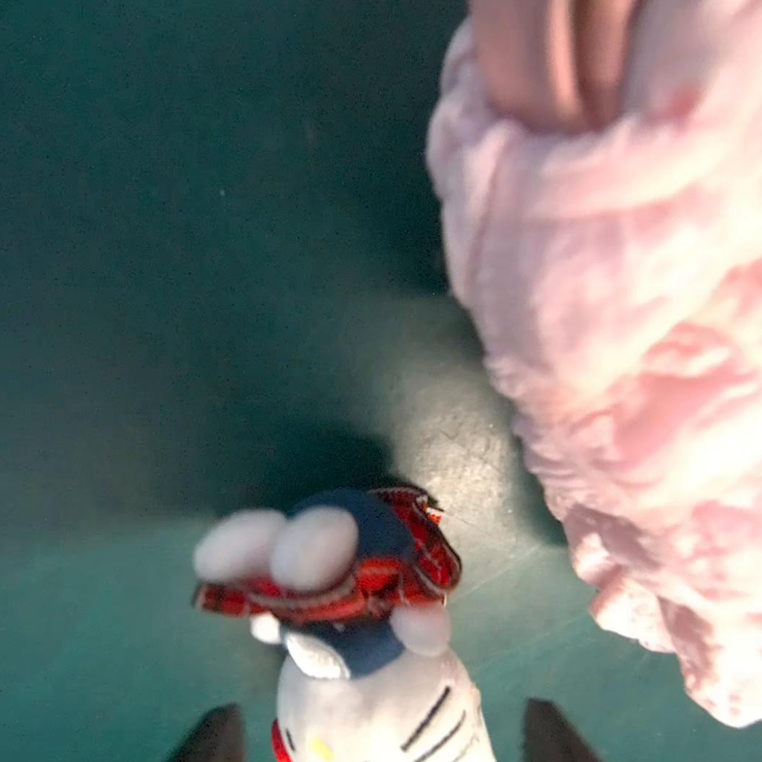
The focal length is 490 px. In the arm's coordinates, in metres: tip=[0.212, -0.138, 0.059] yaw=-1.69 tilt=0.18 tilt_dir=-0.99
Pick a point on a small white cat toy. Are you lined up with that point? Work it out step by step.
Small white cat toy: pixel (351, 658)
Going straight down, the gripper lands at: (379, 662)
Error right in the image ≈ -0.006 m
Error up in the image ≈ 0.000 m
Image right, in the arm's axes = (cos(yaw), sin(yaw)) = (cos(-1.69), sin(-1.69)) = (-0.119, -0.993)
Image up, in the arm's axes = (-sin(yaw), cos(yaw)) = (0.993, -0.119)
Move = error right × image right + error up × image up = -0.006 × (-0.119, -0.993) + 0.000 × (0.993, -0.119) = (0.001, 0.006) m
Target = tip + move = (0.212, -0.138) + (0.001, 0.006) = (0.213, -0.132) m
Length of the move = √(0.001² + 0.006²) = 0.006 m
Lined up (within 0.02 m)? 0.006 < 0.02, so yes
